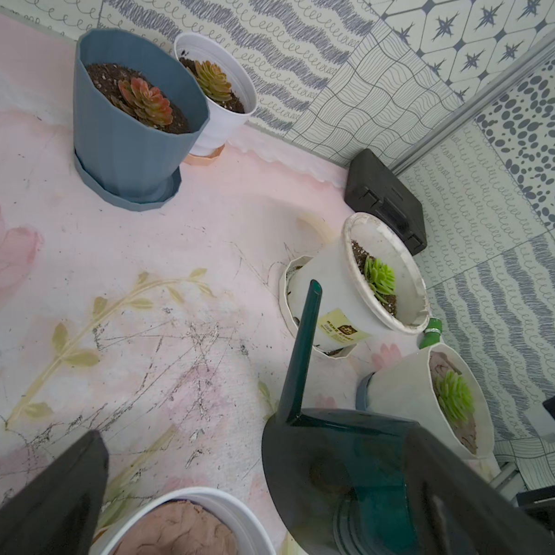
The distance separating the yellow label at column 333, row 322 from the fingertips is 342 millimeters.
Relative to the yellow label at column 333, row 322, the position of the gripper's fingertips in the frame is lower.
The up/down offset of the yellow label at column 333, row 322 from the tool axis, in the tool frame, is 161 millimeters down.
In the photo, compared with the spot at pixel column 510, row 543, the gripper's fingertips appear higher.
